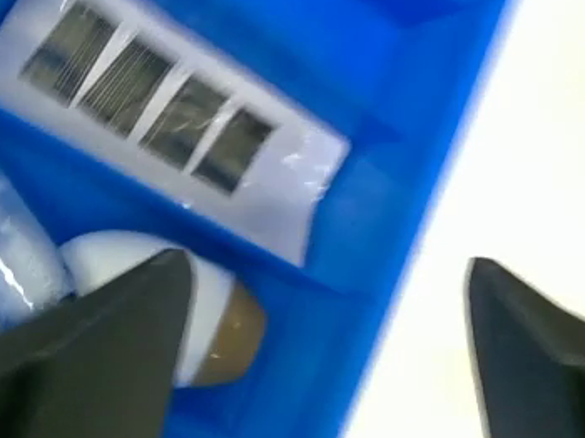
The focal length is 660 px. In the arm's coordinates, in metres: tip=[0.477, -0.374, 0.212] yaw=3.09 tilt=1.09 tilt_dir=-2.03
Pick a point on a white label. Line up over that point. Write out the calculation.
White label: pixel (159, 107)
Going straight down, the gripper lands at: (108, 254)
Gap right in the picture ≈ 0.026 m
Gap up in the picture ≈ 0.067 m
Picture right, in the arm's axes = (cos(yaw), sin(yaw)) = (cos(3.09), sin(3.09)) = (-0.999, 0.052)
Picture up, in the arm's axes = (-sin(yaw), cos(yaw)) = (-0.052, -0.999)
Move = gap right * picture right + gap up * picture up = 0.026 * (-0.999, 0.052) + 0.067 * (-0.052, -0.999) = (-0.029, -0.066) m
Target = tip + move = (0.477, -0.374) + (-0.029, -0.066) = (0.448, -0.440) m
Length of the move = sqrt((-0.029)^2 + (-0.066)^2) = 0.072 m
Lined up before the move (within 0.02 m)? 0.072 >= 0.02, so no
